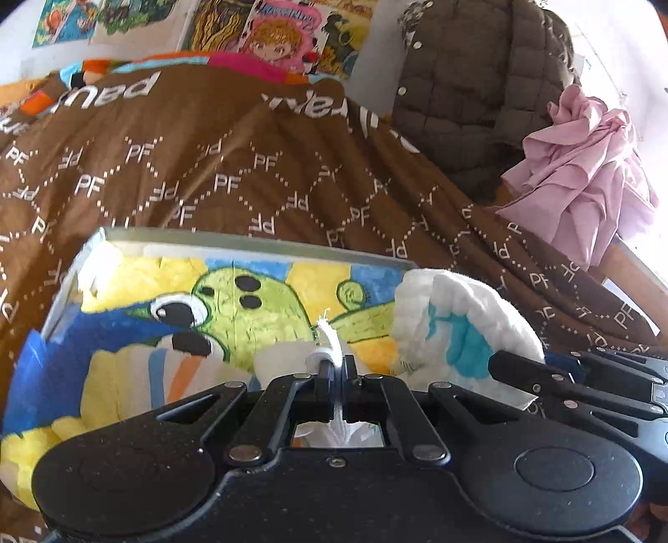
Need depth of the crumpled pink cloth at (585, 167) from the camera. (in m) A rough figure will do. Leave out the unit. 0.35
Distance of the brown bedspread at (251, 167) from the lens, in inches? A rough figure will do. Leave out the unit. 15
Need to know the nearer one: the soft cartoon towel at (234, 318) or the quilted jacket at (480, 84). soft cartoon towel
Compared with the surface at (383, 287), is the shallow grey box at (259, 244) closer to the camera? Yes
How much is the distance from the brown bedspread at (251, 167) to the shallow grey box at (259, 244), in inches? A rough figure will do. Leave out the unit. 5
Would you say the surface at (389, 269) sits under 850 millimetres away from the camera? Yes
